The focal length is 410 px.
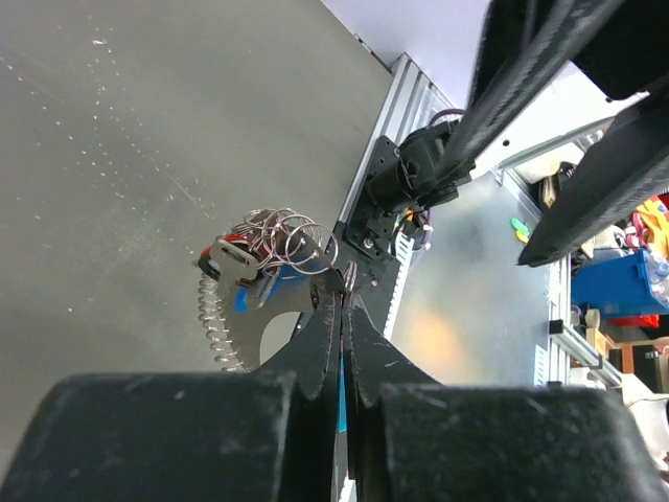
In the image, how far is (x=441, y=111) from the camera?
706 millimetres

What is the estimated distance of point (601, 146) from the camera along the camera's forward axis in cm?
13.1

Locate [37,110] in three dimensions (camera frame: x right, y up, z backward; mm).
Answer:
(-257, 120, -342)

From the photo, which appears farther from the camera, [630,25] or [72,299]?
[72,299]

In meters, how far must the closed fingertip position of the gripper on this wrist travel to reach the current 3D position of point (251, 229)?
0.07

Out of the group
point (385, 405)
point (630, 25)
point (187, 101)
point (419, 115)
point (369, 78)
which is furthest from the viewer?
point (419, 115)

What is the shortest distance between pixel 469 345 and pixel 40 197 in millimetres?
565

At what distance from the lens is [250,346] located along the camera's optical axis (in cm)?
20.7

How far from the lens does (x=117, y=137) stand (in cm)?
37.8

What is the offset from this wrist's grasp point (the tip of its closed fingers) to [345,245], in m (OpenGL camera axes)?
(0.006, 0.027, -0.364)

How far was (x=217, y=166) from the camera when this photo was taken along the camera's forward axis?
0.44 metres

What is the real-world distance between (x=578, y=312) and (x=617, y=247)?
513mm

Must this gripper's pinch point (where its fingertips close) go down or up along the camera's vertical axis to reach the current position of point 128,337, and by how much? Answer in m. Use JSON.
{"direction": "down", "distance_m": 0.053}

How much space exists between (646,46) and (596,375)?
89.5 cm

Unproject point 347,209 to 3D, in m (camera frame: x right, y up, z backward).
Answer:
(0.010, 0.055, -0.539)

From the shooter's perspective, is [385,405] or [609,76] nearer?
[385,405]

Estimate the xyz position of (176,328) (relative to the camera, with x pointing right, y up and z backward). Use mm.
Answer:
(-148, -70, -368)

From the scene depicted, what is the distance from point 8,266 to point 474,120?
348 mm

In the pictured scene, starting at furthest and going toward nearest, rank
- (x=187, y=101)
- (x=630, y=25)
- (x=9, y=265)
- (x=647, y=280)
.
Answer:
1. (x=647, y=280)
2. (x=187, y=101)
3. (x=9, y=265)
4. (x=630, y=25)

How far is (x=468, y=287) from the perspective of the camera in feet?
2.18

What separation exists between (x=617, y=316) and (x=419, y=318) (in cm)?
269.9

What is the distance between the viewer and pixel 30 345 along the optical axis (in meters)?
0.30

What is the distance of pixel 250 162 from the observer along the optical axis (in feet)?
1.52

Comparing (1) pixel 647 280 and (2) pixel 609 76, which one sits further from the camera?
(1) pixel 647 280

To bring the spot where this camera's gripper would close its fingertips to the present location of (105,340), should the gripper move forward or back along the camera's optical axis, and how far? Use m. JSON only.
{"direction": "forward", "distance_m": 0.181}

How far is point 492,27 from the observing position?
132 mm

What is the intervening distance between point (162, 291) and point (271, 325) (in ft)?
0.38
